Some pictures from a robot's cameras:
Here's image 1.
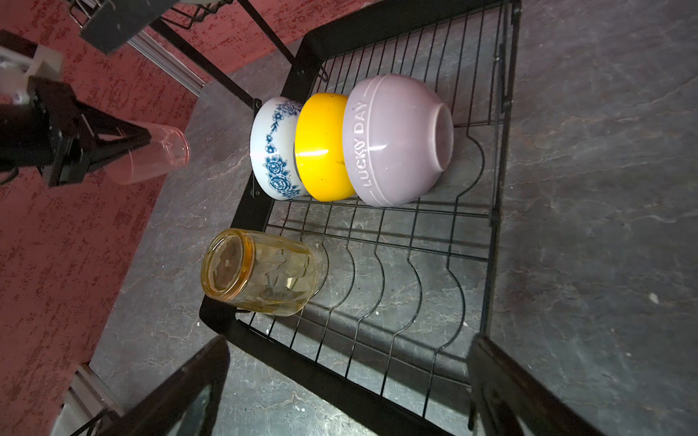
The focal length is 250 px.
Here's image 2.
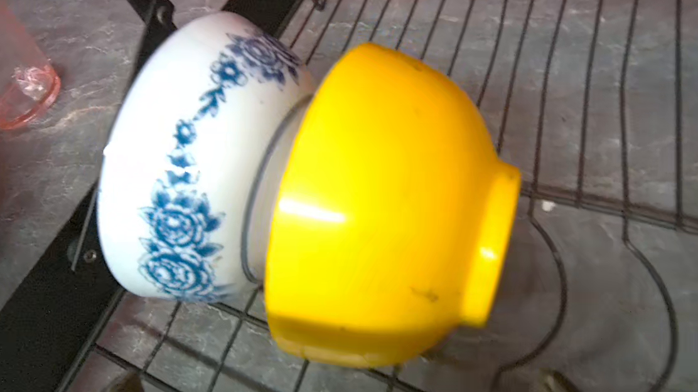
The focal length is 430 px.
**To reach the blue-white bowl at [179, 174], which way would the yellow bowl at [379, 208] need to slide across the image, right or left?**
left

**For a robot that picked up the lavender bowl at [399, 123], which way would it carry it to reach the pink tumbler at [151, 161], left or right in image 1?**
left

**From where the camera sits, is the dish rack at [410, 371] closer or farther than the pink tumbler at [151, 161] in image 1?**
closer

